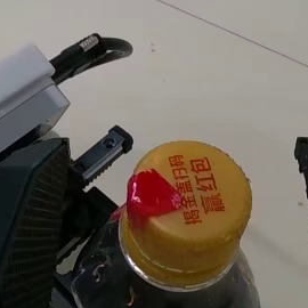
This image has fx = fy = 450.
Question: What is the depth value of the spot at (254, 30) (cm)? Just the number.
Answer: 46.2

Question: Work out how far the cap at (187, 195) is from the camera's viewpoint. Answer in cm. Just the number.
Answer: 10.3

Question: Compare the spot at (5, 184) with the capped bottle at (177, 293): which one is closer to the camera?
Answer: spot at (5, 184)

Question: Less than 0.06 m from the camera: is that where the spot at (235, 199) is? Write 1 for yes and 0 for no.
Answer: 0

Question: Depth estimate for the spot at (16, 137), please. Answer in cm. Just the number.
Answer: 15.8

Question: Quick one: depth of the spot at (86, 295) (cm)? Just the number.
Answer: 13.9

